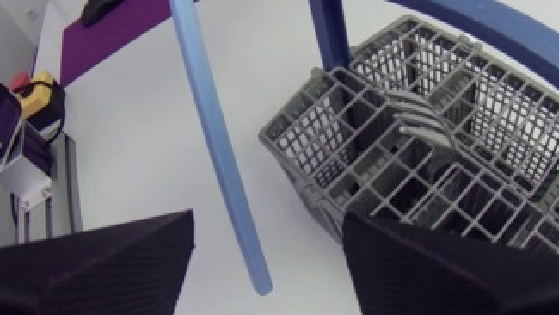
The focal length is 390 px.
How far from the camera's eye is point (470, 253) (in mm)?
68

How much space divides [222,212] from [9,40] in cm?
255.5

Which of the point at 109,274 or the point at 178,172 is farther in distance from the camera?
the point at 178,172

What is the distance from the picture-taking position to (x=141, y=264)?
8.4cm

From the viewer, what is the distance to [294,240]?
33.6cm

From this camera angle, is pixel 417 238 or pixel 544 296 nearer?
pixel 544 296

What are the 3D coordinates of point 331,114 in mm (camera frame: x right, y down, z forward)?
(34, -28, 253)

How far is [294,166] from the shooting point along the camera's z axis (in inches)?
9.05

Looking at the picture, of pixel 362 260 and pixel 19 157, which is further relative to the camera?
pixel 19 157

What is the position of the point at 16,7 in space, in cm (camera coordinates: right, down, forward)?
(-184.7, -99.9, 213.4)

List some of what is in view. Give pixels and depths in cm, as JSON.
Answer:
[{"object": "basket", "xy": [461, 164], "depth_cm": 19.6}]

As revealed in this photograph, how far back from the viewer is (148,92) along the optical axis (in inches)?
20.41

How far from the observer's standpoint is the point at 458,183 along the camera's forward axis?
0.643 feet

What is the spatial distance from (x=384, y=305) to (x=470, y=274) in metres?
0.042

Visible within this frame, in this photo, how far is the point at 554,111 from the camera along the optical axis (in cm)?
19.4

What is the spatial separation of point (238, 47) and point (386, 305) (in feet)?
1.521

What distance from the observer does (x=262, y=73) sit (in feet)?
1.525

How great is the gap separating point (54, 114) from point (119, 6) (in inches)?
11.93
